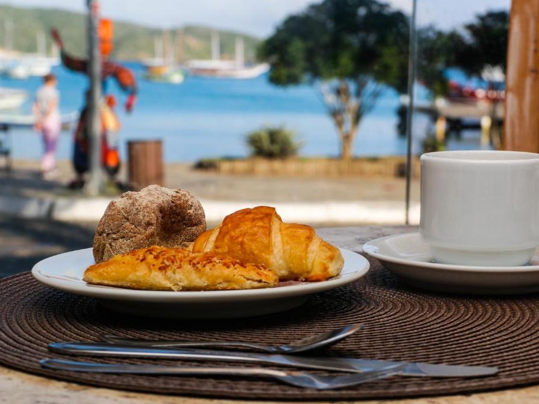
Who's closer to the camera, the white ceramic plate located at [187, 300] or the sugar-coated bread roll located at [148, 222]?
white ceramic plate
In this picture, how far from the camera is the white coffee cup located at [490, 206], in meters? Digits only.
0.761
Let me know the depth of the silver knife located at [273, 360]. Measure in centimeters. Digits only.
60.8
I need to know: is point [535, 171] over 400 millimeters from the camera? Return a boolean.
true
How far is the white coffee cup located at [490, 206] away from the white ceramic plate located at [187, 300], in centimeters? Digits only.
21.6
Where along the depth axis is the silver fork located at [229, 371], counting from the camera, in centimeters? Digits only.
59.2
